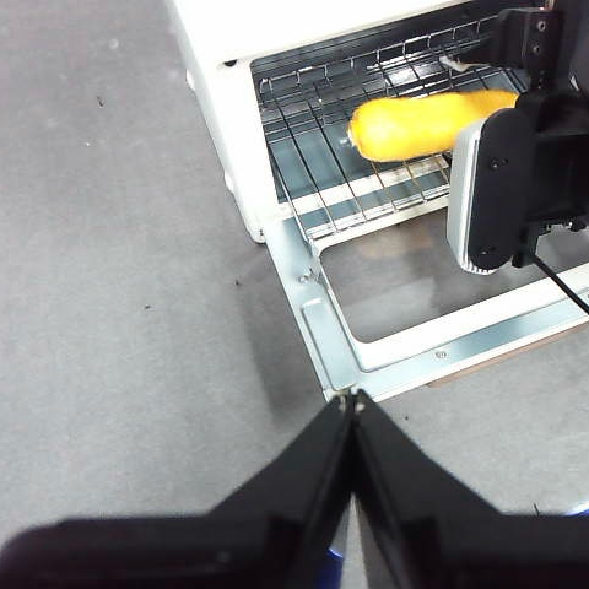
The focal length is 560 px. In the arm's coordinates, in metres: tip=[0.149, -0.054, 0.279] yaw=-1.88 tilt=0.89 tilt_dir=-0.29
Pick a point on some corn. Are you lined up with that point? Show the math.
Corn: pixel (422, 123)
Spot straight below the gripper: (361, 558)
Error right in the picture ≈ 0.045 m
Error up in the picture ≈ 0.265 m
Picture right, in the arm's axes = (cos(yaw), sin(yaw)) = (cos(-1.88), sin(-1.88)) = (-0.304, -0.953)
Picture up, in the arm's axes = (-sin(yaw), cos(yaw)) = (0.953, -0.304)
Move = error right * picture right + error up * picture up = 0.045 * (-0.304, -0.953) + 0.265 * (0.953, -0.304) = (0.239, -0.123) m
Target = tip + move = (0.149, -0.054) + (0.239, -0.123) = (0.388, -0.177) m
Length of the move = sqrt(0.239^2 + (-0.123)^2) = 0.269 m
Lined up (within 0.02 m)? 0.269 >= 0.02, so no
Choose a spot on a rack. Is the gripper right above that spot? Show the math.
Rack: pixel (318, 160)
Spot straight below the gripper: (361, 558)
Error right in the picture ≈ -0.032 m
Error up in the picture ≈ 0.286 m
Picture right, in the arm's axes = (cos(yaw), sin(yaw)) = (cos(-1.88), sin(-1.88)) = (-0.304, -0.953)
Picture up, in the arm's axes = (-sin(yaw), cos(yaw)) = (0.953, -0.304)
Move = error right * picture right + error up * picture up = -0.032 * (-0.304, -0.953) + 0.286 * (0.953, -0.304) = (0.282, -0.056) m
Target = tip + move = (0.149, -0.054) + (0.282, -0.056) = (0.431, -0.110) m
Length of the move = sqrt(0.282^2 + (-0.056)^2) = 0.288 m
Lined up (within 0.02 m)? 0.288 >= 0.02, so no
